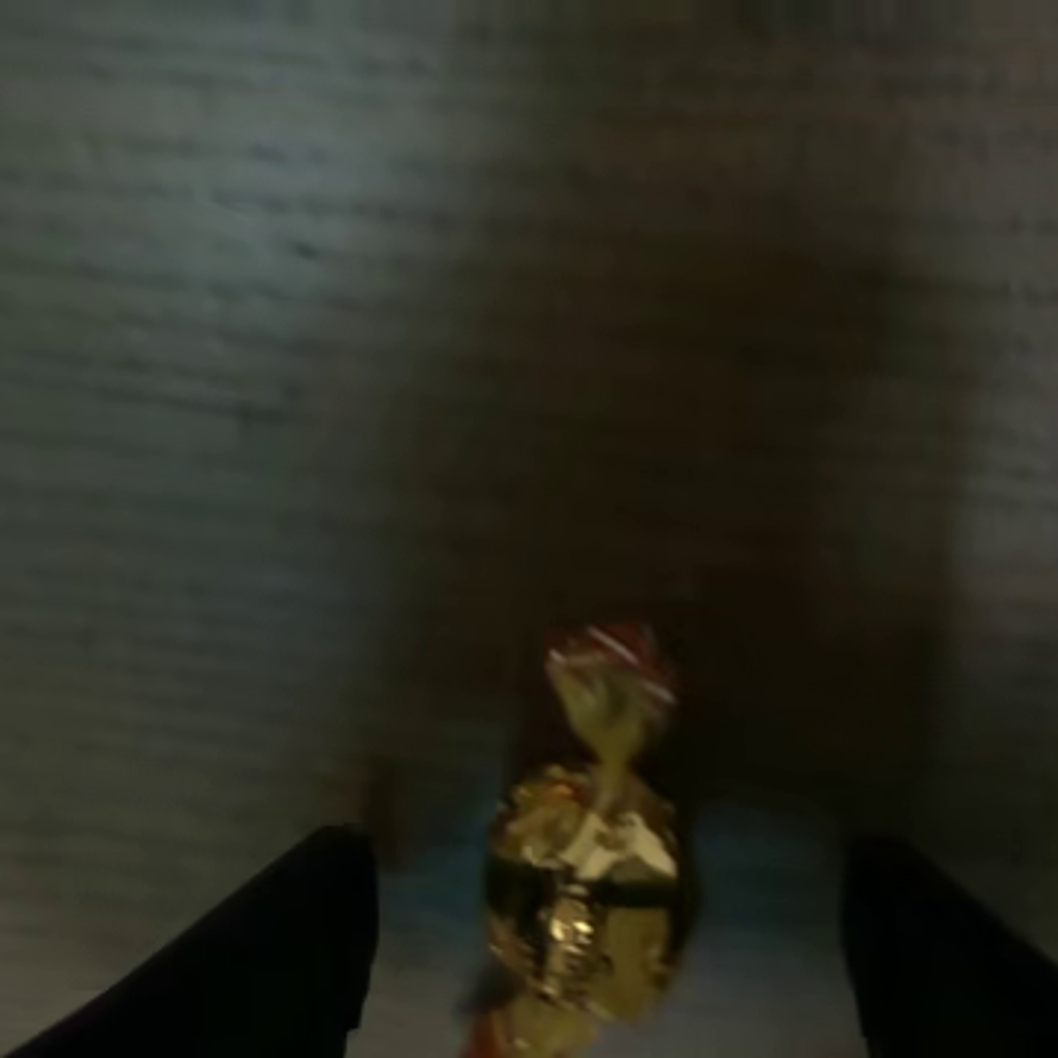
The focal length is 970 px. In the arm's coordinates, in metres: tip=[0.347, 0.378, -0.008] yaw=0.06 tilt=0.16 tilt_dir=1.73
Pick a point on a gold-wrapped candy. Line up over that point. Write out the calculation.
Gold-wrapped candy: pixel (580, 862)
Where the gripper would land: (623, 833)
Offset right in the image ≈ -0.004 m
Offset up in the image ≈ 0.008 m, after correcting for the viewing angle (in raw pixels, the point is below the landing spot)
Image right, in the arm's axes = (cos(yaw), sin(yaw)) = (cos(0.06), sin(0.06)) = (0.998, 0.060)
Image up, in the arm's axes = (-sin(yaw), cos(yaw)) = (-0.060, 0.998)
Move = offset right × image right + offset up × image up = -0.004 × (0.998, 0.060) + 0.008 × (-0.060, 0.998) = (-0.004, 0.008) m
Target = tip + move = (0.347, 0.378) + (-0.004, 0.008) = (0.343, 0.386) m
Distance to move = √((-0.004)² + 0.008²) = 0.009 m
Lined up already (within 0.02 m)? 0.009 < 0.02, so yes
